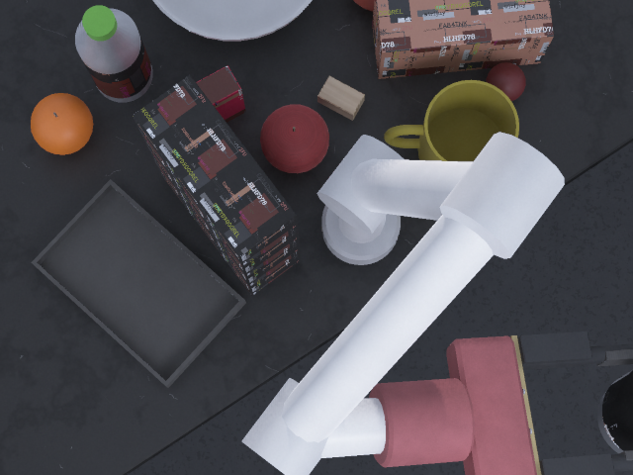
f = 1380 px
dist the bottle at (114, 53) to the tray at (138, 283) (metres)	0.23
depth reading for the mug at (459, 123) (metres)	1.40
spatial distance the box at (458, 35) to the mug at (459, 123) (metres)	0.11
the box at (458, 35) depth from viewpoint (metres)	1.33
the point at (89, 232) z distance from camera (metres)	1.38
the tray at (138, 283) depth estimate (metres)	1.37
